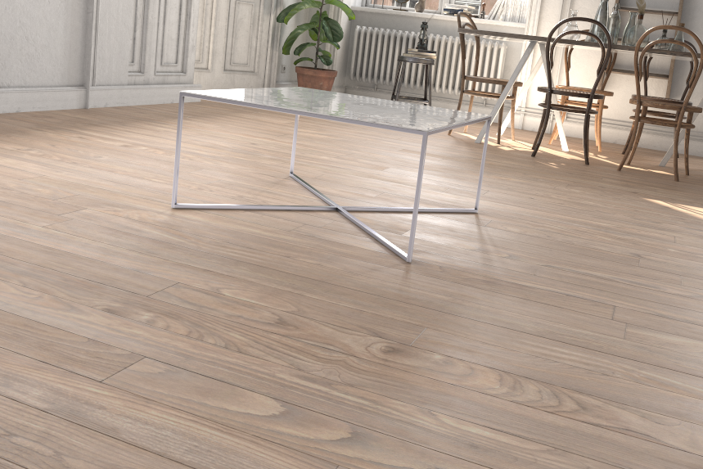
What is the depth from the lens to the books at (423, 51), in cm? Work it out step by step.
Opposite edges: (407, 50), (436, 52)
Physical span across the view ≈ 26.3 cm
Span in the image = √((436 - 407)² + (52 - 50)²) = 29 px
Focal length ≈ 730 px
Distance = focal length · physical span / span in the image = 730 · 26.3 / 29 = 662.0 cm
